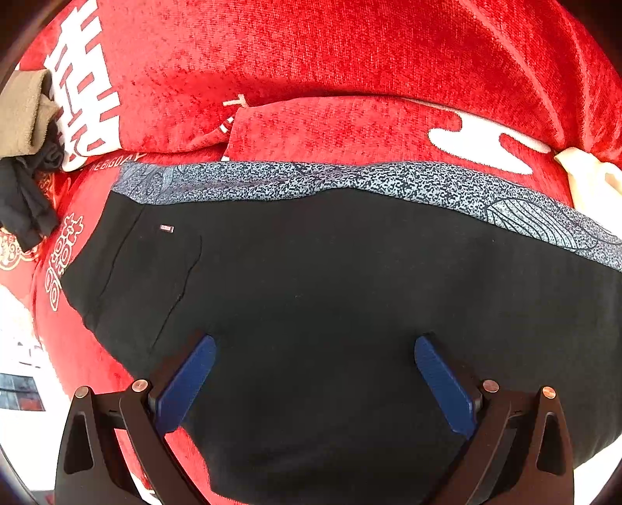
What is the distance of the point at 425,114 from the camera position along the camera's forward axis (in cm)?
15.5

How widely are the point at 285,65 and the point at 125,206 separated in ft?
0.727

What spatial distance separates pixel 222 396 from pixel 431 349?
0.414 ft

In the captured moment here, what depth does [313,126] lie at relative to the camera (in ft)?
0.596

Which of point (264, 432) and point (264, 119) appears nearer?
point (264, 432)

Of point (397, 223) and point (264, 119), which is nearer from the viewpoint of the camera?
point (397, 223)

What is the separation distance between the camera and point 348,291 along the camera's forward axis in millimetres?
144

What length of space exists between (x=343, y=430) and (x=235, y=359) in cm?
8.0

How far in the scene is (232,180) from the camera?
6.78 inches

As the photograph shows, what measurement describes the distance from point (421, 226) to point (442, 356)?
8.8 cm

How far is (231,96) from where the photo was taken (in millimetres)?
204

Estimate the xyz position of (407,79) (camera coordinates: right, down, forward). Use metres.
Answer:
(0.075, -0.146, 0.136)

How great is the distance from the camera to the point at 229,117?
228 mm

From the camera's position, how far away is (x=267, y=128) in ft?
0.642

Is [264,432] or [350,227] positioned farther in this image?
[350,227]

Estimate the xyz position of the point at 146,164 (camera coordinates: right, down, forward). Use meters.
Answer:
(-0.195, -0.117, 0.214)

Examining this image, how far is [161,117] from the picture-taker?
0.709 ft

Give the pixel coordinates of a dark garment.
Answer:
[23,202]

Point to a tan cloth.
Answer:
(23, 112)
